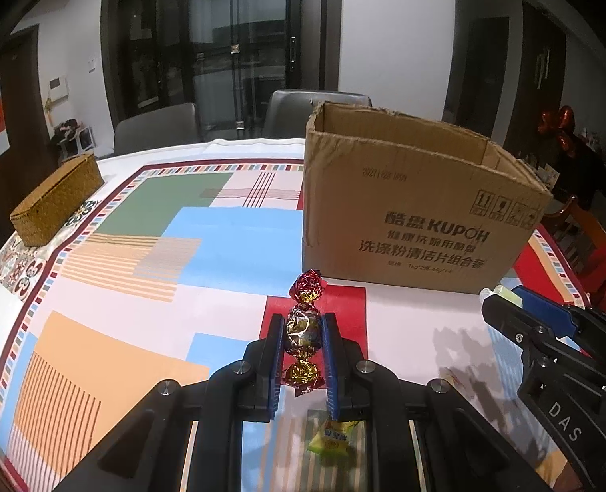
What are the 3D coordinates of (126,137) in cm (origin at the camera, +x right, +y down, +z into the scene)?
(-63.9, -40.5, 66.0)

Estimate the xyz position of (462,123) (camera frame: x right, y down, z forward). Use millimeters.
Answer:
(2135, -1678, 2509)

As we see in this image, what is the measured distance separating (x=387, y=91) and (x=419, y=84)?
18.8cm

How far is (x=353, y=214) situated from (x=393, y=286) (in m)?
0.104

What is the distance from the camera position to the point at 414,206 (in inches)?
7.00

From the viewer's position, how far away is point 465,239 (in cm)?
18.7

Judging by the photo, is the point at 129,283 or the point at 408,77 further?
the point at 408,77

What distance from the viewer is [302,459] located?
0.422 ft

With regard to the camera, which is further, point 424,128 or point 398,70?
point 398,70

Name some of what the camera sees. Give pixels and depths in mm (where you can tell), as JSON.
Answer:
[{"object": "woven rectangular box", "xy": [57, 198]}, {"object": "yellow-green packet", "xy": [331, 442], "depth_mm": 131}, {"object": "open cardboard box", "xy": [417, 210], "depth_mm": 180}, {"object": "patterned tablecloth", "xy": [118, 266], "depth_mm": 264}, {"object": "foil-wrapped candy", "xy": [303, 331], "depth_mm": 103}]

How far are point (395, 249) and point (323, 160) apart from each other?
0.104 meters

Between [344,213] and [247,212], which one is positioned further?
[247,212]

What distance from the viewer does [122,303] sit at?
0.730ft

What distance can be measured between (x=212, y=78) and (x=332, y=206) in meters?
1.525

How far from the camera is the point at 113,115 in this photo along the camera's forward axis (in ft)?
3.966

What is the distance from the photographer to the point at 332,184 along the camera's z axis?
179mm

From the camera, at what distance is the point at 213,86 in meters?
1.222

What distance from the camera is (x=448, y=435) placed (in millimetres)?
40
